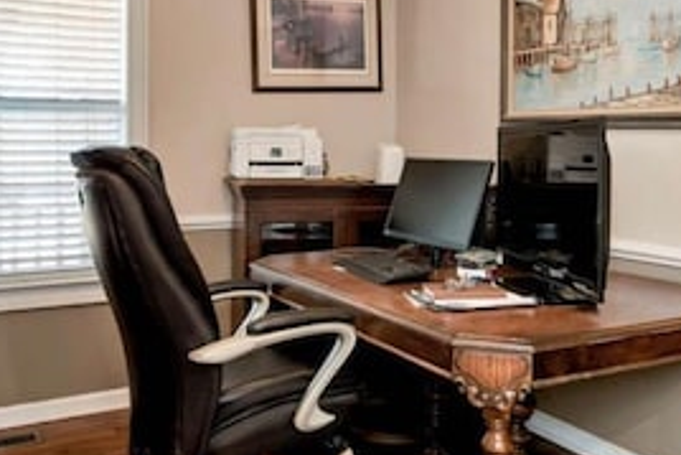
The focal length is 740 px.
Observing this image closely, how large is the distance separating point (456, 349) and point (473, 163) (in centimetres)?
95

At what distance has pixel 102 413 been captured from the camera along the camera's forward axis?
348cm

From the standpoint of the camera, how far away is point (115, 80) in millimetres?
3395

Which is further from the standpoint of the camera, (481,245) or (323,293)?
(481,245)

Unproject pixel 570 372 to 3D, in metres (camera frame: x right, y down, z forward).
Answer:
(0.56, 0.34, 1.86)

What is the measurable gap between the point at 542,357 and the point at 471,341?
0.61 ft

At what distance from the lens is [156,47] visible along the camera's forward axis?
11.3 feet

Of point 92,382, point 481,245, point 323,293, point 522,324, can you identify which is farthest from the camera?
point 92,382

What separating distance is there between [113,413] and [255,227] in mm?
1039

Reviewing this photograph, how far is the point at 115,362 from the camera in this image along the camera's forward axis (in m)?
3.53

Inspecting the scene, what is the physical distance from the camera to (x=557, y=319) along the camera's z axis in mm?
1986

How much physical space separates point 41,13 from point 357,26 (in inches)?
62.1

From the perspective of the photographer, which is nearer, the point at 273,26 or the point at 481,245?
the point at 481,245

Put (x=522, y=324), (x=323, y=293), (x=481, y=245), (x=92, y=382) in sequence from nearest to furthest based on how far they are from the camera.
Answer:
(x=522, y=324), (x=323, y=293), (x=481, y=245), (x=92, y=382)

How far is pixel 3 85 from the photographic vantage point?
319cm

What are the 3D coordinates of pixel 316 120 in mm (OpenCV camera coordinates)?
(-125, -574, 3872)

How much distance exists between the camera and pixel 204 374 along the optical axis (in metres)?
1.93

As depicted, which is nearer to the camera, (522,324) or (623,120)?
(522,324)

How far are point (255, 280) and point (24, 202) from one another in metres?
1.16

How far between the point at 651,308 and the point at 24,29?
2.73 meters

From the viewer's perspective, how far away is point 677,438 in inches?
102

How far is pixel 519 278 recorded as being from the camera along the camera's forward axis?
2557mm

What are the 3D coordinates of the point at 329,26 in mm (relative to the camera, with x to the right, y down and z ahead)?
(-59, -1073, 3835)
